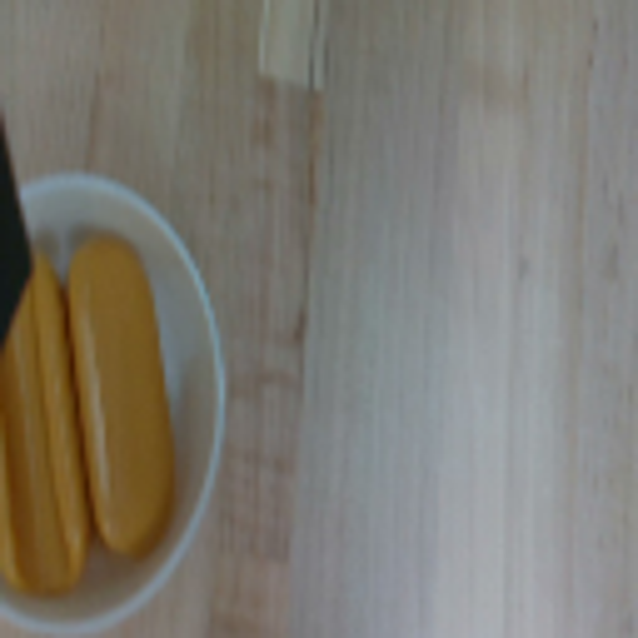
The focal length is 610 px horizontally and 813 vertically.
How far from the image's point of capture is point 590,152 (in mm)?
266

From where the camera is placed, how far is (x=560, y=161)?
265 millimetres

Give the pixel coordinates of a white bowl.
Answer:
(196, 326)

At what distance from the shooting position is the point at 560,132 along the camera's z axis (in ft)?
0.873

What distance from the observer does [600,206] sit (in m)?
0.264
